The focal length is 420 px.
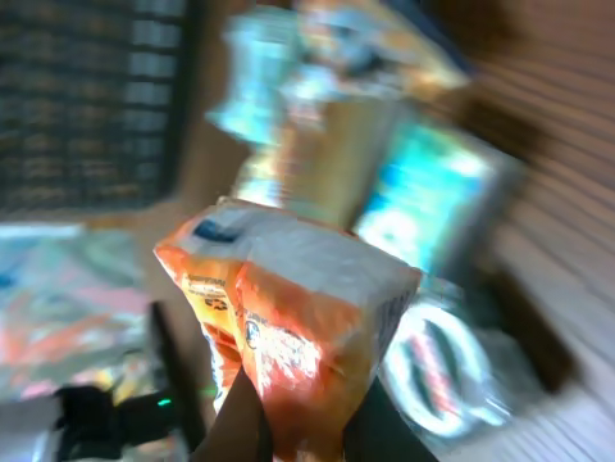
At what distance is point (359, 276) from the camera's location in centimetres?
7.7

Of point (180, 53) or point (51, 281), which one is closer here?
point (180, 53)

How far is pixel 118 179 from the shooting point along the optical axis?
0.579m

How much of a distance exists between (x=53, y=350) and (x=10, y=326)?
0.439 ft

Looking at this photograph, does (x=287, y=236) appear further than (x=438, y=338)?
No

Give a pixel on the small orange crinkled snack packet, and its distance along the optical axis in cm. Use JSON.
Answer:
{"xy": [297, 302], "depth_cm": 7.2}

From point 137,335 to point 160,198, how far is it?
28.50 inches

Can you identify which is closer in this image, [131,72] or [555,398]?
[555,398]

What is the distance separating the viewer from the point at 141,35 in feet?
1.581

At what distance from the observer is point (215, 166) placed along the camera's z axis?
0.506 meters

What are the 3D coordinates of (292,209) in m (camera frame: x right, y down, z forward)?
(-0.009, -0.012, 0.239)

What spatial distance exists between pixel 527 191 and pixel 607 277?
47 mm

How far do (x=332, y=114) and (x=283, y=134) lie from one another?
0.028 metres

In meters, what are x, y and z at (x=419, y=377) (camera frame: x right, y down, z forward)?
(0.054, 0.071, 0.203)

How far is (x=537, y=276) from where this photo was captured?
0.182 meters

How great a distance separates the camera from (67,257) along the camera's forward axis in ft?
3.316

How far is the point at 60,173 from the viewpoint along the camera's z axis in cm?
53.1

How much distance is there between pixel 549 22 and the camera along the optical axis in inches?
7.02
